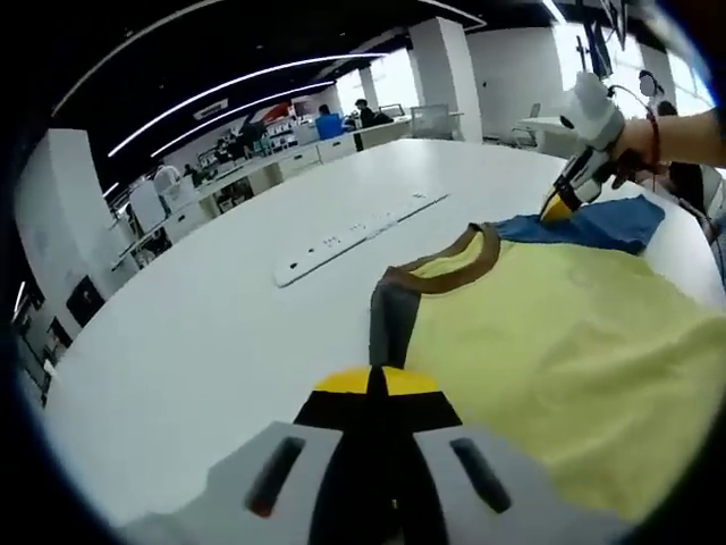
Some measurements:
Could you figure out which of the point at (220, 126) and the large white table @ (192, 341) is farther away? point at (220, 126)
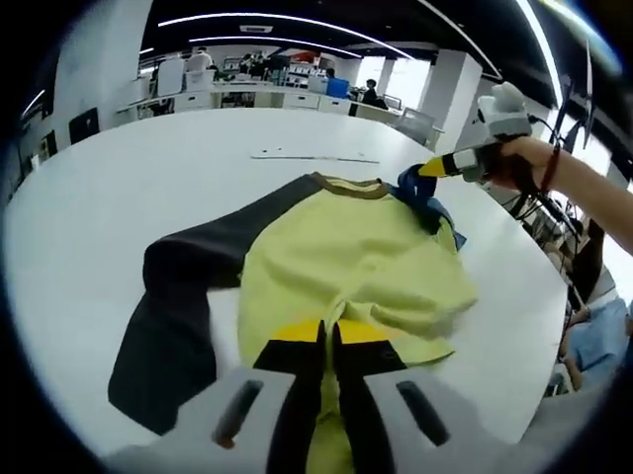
Could you figure out which of the blue sleeve @ (427, 197) and the strip @ (313, 157) is farther away? strip
